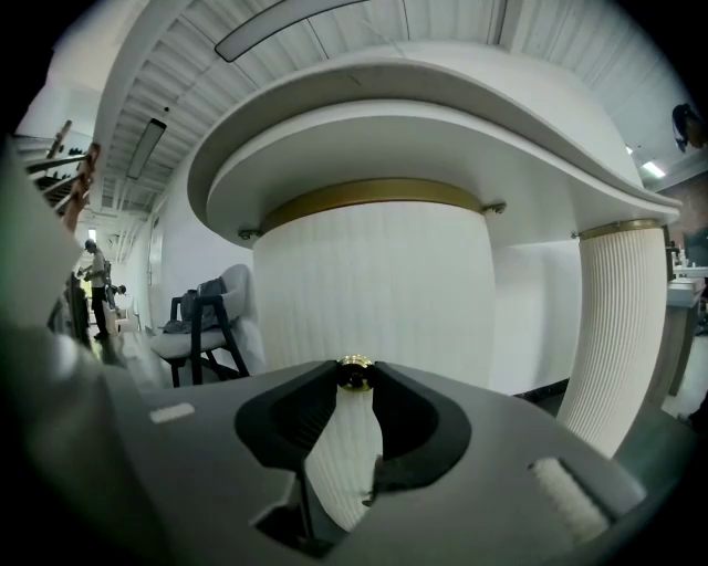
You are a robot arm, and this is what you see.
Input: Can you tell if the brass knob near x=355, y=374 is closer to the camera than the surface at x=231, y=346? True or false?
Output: True
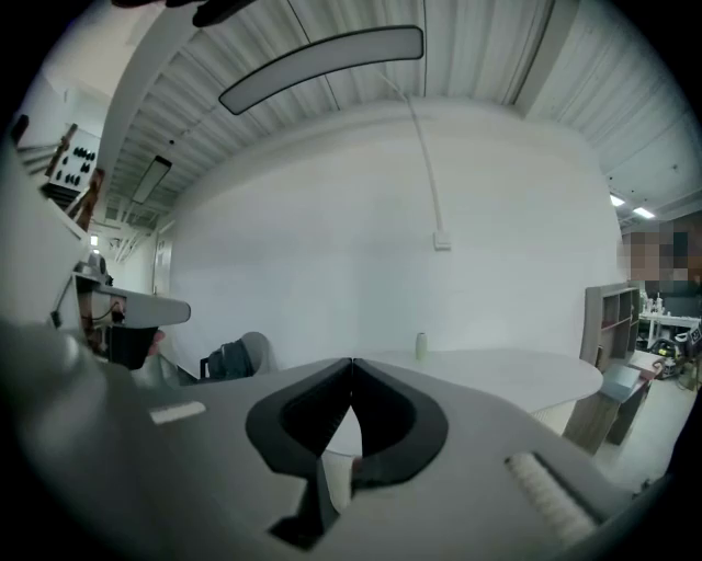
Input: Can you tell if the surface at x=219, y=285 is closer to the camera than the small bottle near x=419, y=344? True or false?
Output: False
